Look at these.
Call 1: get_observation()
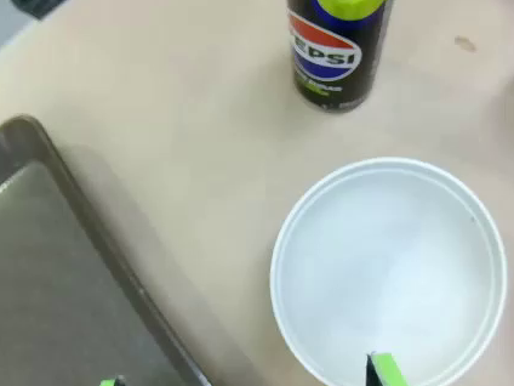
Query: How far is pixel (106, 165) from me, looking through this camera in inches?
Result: 9.8 inches
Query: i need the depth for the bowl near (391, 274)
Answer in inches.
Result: 9.4 inches
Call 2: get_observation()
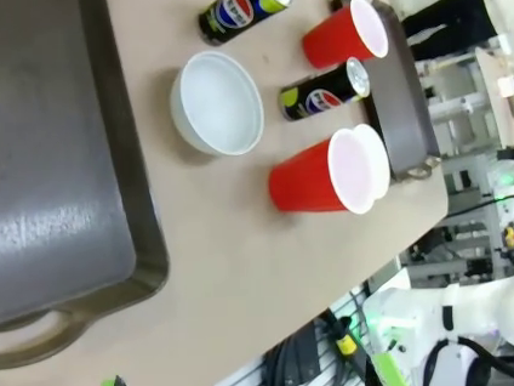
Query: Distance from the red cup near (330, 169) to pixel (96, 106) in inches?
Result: 10.3 inches
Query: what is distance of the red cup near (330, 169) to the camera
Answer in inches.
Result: 19.5 inches
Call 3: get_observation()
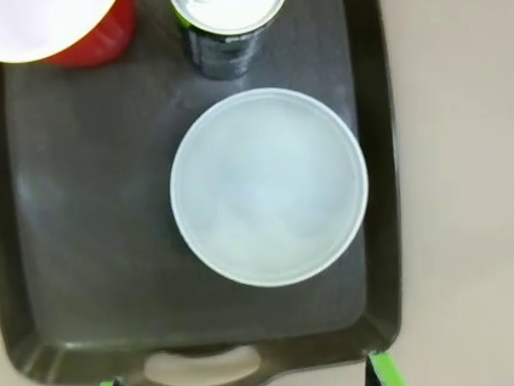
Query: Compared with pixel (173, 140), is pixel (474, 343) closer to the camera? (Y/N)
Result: N
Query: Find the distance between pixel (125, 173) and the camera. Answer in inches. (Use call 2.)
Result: 15.9 inches
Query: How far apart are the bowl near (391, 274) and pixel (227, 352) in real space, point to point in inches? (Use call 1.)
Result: 4.0 inches
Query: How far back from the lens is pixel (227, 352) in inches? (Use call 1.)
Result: 8.9 inches
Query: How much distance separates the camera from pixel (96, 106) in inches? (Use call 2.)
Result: 15.8 inches
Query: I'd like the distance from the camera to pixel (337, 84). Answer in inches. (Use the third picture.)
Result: 12.2 inches
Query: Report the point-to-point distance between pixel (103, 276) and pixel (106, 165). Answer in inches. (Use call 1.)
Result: 2.6 inches
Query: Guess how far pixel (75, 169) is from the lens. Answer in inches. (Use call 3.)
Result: 10.9 inches
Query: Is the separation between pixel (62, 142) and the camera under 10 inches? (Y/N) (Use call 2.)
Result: N
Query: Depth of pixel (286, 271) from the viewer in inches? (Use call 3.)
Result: 11.6 inches
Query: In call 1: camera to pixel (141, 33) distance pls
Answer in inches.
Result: 10.8 inches
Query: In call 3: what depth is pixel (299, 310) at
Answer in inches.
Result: 12.6 inches
